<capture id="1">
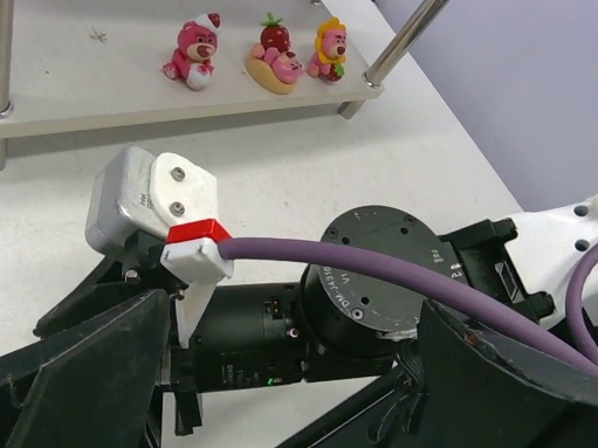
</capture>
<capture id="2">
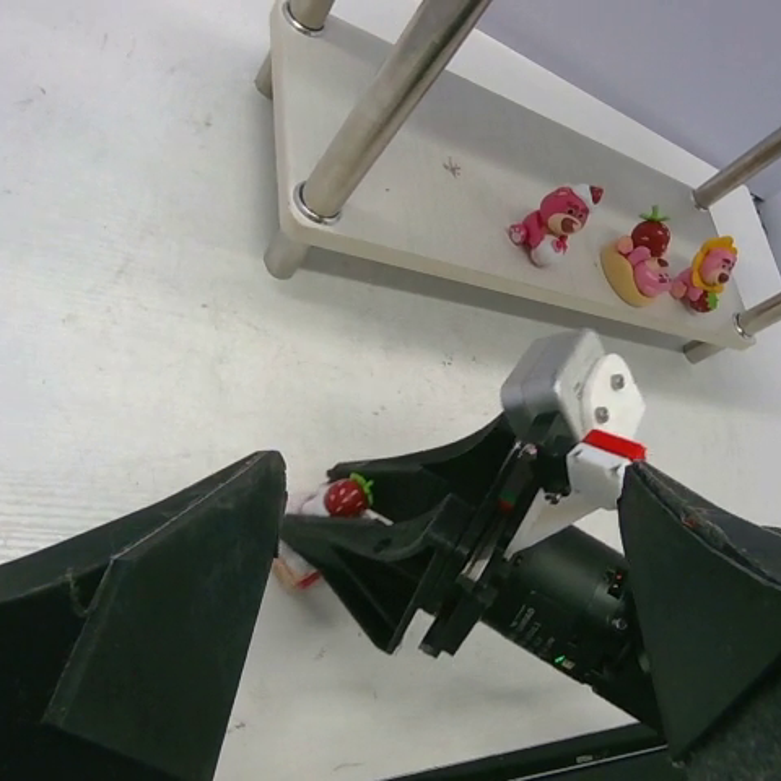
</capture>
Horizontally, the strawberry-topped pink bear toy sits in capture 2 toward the right.
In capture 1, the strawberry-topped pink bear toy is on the left.
